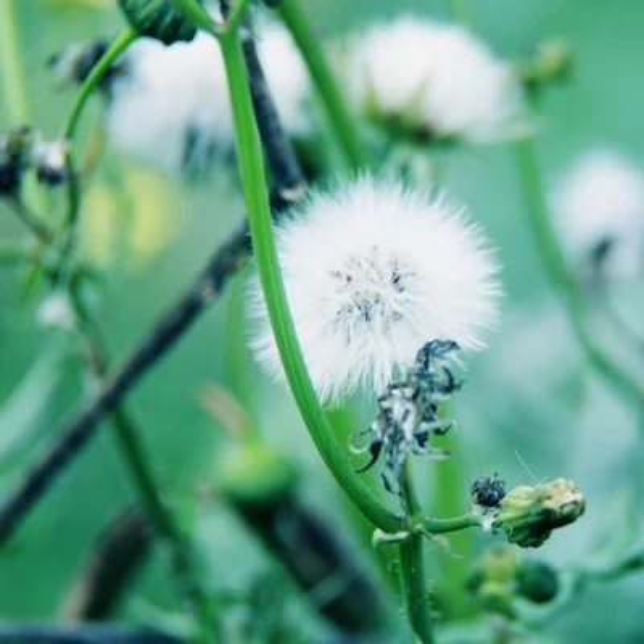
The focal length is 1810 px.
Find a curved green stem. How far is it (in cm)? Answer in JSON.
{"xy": [276, 288], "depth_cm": 21.6}
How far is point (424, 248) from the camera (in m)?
0.245
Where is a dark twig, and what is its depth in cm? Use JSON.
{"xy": [271, 127], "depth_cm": 25.2}
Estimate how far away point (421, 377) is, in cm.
22.8
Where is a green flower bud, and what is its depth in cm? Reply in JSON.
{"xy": [540, 511], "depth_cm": 22.3}
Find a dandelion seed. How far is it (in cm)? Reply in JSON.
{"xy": [377, 284], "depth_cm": 24.3}
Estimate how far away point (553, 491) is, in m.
0.224
